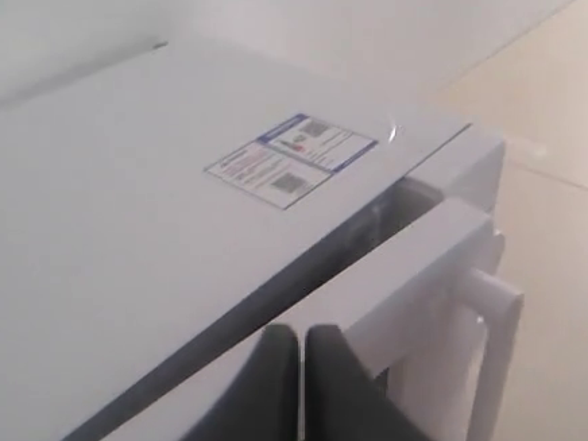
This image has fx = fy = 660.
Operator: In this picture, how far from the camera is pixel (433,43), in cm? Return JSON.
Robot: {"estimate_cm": 92.0}
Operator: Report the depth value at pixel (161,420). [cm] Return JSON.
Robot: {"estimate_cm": 24.9}
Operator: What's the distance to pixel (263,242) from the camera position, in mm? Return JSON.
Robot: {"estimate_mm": 335}
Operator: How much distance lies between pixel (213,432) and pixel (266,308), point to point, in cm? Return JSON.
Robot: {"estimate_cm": 24.2}
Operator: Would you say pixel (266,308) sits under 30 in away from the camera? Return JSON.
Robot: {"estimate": true}
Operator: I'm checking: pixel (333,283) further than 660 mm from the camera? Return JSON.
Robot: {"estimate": false}
